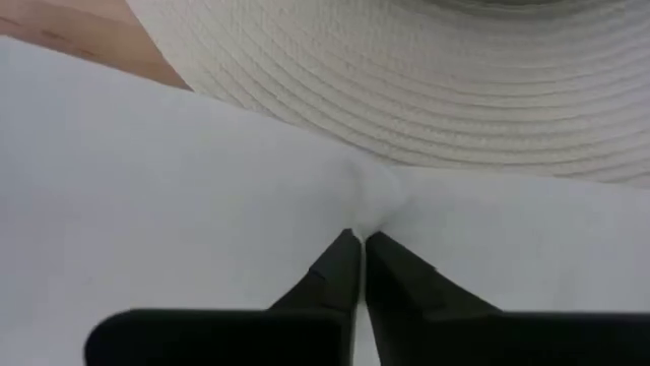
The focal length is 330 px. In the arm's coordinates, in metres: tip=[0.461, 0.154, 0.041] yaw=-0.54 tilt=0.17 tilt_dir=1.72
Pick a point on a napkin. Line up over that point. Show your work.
Napkin: at (371, 207)
Where the gripper would land: (360, 206)
Error right in the image ≈ 0.004 m
Error up in the image ≈ 0.000 m
Image right, in the arm's axes = (cos(yaw), sin(yaw)) = (cos(-0.54), sin(-0.54)) = (0.858, -0.514)
Image up, in the arm's axes = (-sin(yaw), cos(yaw)) = (0.514, 0.858)
Move = error right · image right + error up · image up = 0.004 · (0.858, -0.514) + 0.000 · (0.514, 0.858) = (0.003, -0.002) m
New position = tip + move = (0.461, 0.154) + (0.003, -0.002) = (0.464, 0.152) m
Distance to move = √(0.003² + (-0.002)²) = 0.004 m
Lined up before the move (within 0.02 m)? 0.004 < 0.02, so yes
